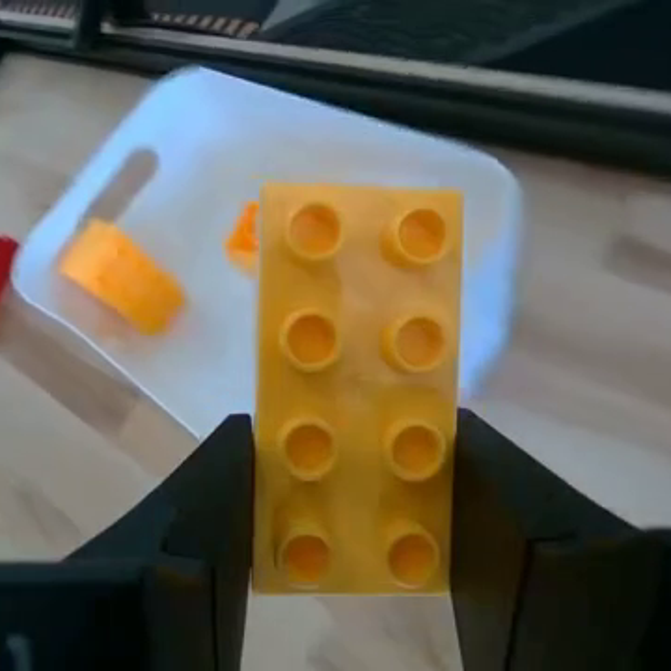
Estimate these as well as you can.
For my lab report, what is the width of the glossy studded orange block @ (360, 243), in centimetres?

3.0 cm

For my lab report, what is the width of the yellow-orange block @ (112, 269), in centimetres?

3.1 cm

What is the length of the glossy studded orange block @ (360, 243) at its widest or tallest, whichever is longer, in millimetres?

61 mm

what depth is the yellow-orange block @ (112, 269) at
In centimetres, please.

29.0 cm

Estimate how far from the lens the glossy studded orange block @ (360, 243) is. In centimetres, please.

9.0 cm

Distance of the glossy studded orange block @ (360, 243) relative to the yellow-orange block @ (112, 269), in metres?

0.220 m

